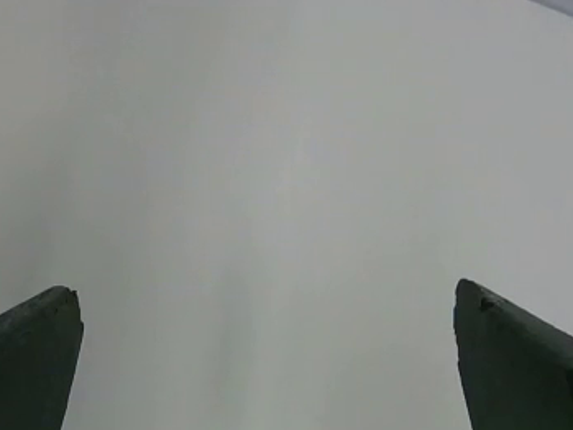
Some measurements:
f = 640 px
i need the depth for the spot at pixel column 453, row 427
approx. 39.0 cm

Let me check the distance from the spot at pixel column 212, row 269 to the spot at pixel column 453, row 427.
approx. 17.4 cm

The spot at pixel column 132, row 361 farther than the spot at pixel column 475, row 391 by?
approx. 20.8 cm

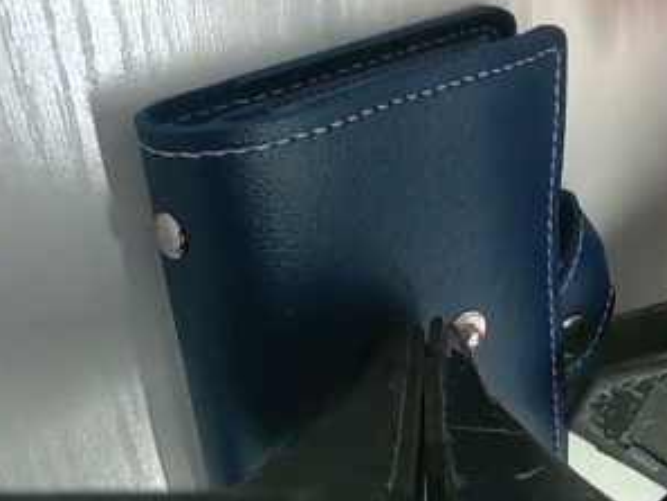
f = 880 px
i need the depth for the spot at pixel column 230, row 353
approx. 12.9 cm

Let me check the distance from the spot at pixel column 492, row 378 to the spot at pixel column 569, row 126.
approx. 5.7 cm

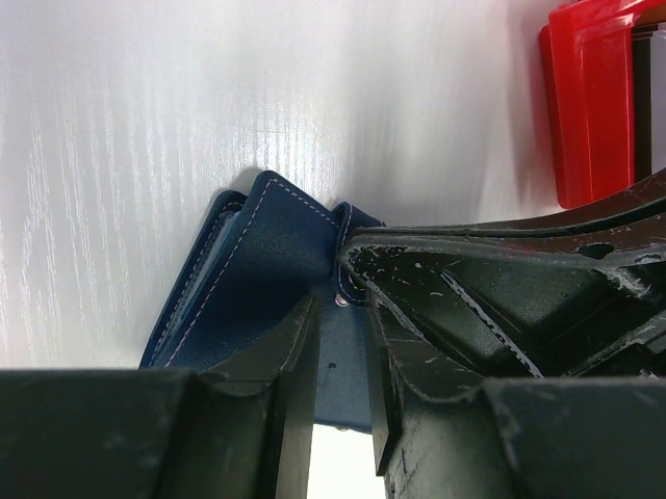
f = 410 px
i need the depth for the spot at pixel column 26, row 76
approx. 10.4 cm

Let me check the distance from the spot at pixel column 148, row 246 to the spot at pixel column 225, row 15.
approx. 7.6 cm

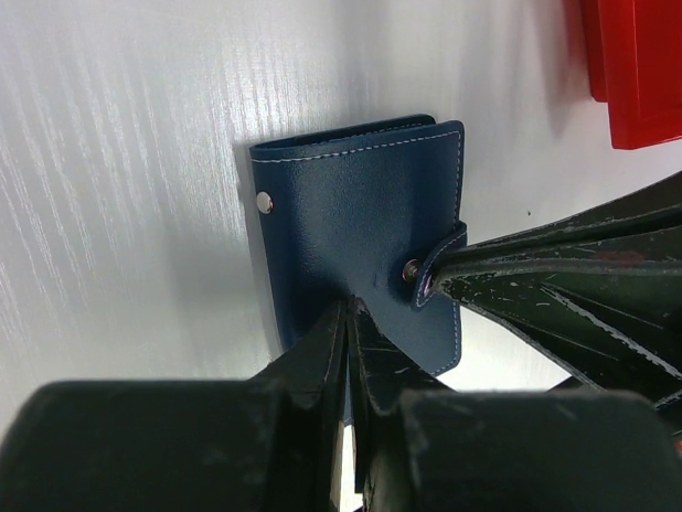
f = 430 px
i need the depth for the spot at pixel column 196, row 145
approx. 12.0 cm

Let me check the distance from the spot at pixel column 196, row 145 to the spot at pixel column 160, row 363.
approx. 6.7 cm

